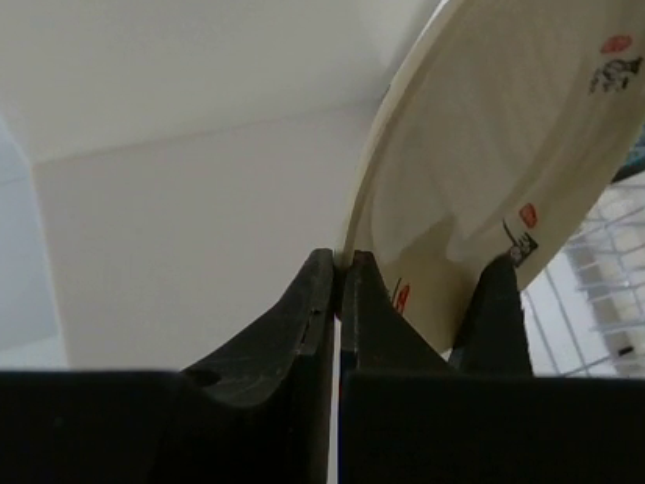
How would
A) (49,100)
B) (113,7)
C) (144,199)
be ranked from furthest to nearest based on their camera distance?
(144,199), (49,100), (113,7)

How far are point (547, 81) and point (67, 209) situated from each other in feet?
2.66

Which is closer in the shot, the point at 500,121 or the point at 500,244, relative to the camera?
the point at 500,121

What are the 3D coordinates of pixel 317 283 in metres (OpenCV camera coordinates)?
(-0.001, 0.008, 0.117)

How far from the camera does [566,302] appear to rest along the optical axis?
66.7cm

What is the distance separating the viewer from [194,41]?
697mm

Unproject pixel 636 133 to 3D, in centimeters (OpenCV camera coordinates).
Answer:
(11.4, -3.9, 21.1)

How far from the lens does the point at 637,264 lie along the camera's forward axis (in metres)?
0.53

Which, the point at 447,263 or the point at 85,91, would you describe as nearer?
the point at 447,263

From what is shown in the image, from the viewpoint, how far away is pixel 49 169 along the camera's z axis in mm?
880

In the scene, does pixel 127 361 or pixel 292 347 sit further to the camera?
pixel 127 361

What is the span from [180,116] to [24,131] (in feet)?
0.64

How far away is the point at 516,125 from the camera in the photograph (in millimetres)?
184

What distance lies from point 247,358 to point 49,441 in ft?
0.17

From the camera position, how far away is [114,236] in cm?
87.7

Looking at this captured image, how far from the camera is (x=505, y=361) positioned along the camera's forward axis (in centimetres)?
21.8

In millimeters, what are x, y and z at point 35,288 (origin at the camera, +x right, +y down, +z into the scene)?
(-597, 93, 1333)

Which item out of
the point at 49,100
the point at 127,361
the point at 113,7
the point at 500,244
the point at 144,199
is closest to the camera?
the point at 500,244

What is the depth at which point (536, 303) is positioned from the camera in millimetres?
724

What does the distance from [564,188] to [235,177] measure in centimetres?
75.9

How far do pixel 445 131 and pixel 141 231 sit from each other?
2.554 feet

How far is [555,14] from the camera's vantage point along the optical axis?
0.16m

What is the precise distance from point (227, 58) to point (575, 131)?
0.62 meters
